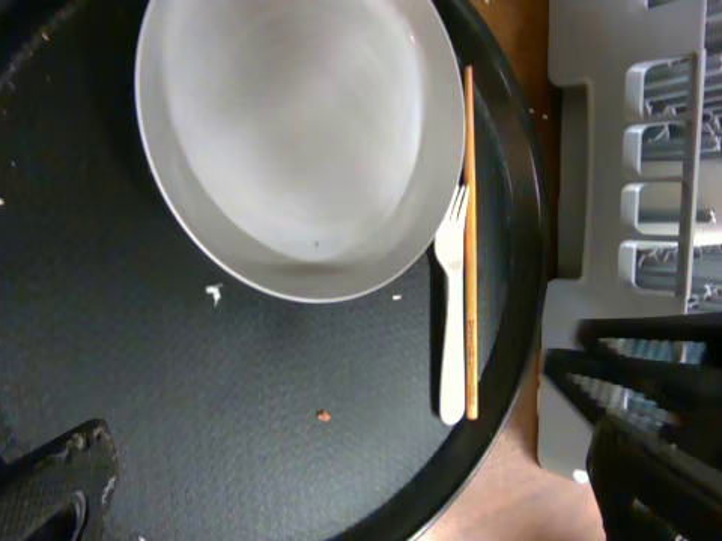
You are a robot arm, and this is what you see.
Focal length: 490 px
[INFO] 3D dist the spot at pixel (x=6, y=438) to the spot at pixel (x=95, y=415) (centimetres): 3
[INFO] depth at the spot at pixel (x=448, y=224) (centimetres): 32
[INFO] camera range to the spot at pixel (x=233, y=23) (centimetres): 23
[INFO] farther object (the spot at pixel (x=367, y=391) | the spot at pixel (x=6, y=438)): spot at pixel (x=367, y=391)
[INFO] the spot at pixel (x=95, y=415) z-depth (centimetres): 21
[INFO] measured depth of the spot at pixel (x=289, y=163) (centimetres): 25
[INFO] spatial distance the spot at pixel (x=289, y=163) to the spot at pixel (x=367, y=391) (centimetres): 14
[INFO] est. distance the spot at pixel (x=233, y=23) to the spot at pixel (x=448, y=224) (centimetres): 17
